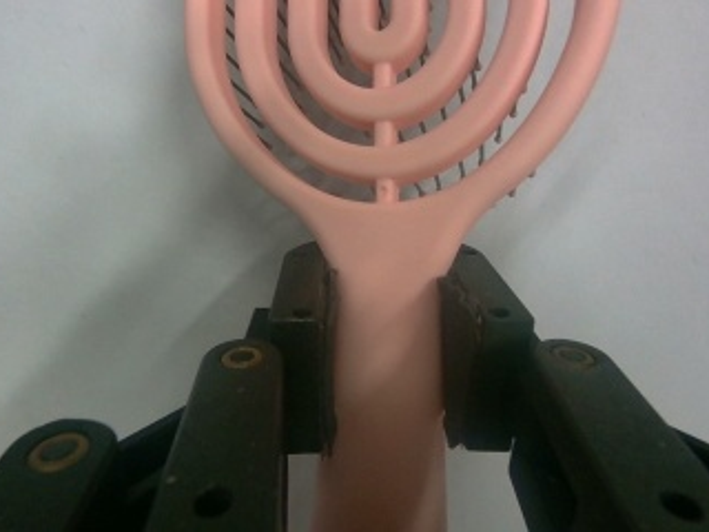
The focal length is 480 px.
Between point (7,413) and point (7,464), the one closer to the camera is point (7,464).
The camera is separated from point (315,391) by 3 inches.
The distance between the camera and point (258,191) comes out to 5 inches.
The camera sees point (417,120) at a depth of 3 inches.
Between point (417,120) and point (7,464), the distance is 3 inches.
The camera sees point (85,326) at a depth of 5 inches.
The distance from the camera to point (196,271) is 5 inches.
